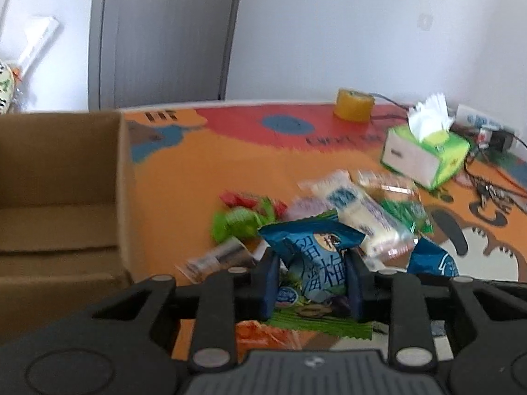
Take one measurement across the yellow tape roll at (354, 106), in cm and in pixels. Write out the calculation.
Real span ≈ 7.6 cm
Edges: (336, 101), (371, 110)
Apparent span = √((371 − 336)² + (110 − 101)²) = 36 px
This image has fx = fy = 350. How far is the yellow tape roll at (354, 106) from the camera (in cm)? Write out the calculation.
Distance = focal length × real span / apparent span = 350 × 7.6 / 36 = 73.9 cm
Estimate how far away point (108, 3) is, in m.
1.435
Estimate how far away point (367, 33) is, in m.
1.164
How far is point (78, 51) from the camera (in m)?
1.446
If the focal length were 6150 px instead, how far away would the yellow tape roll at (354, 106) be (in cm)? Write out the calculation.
Distance = focal length × real span / apparent span = 6150 × 7.6 / 36 = 1298.3 cm
